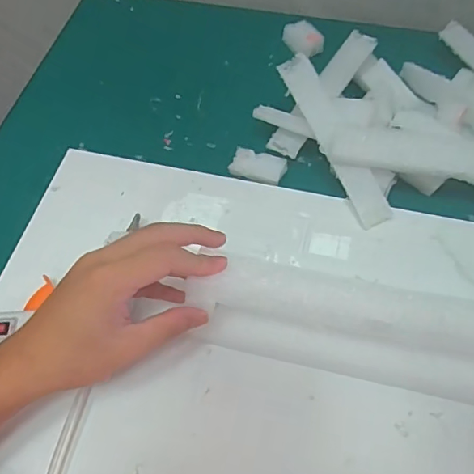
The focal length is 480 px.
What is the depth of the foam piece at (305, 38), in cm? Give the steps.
Edge pixels: (281, 38), (324, 38)
True size ≈ 4.9 cm
Size in the image = 324 − 281 = 43 px
Depth = focal length × true size ÷ size in the image = 480 × 4.9 ÷ 43 = 54.7 cm
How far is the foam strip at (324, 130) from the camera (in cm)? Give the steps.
Edge pixels: (291, 59), (380, 223)
True size ≈ 16.9 cm
Size in the image = √((380 − 291)² + (223 − 59)²) = 187 px
Depth = focal length × true size ÷ size in the image = 480 × 16.9 ÷ 187 = 43.4 cm
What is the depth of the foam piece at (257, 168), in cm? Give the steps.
Edge pixels: (232, 159), (285, 172)
True size ≈ 5.3 cm
Size in the image = √((285 − 232)² + (172 − 159)²) = 55 px
Depth = focal length × true size ÷ size in the image = 480 × 5.3 ÷ 55 = 46.3 cm
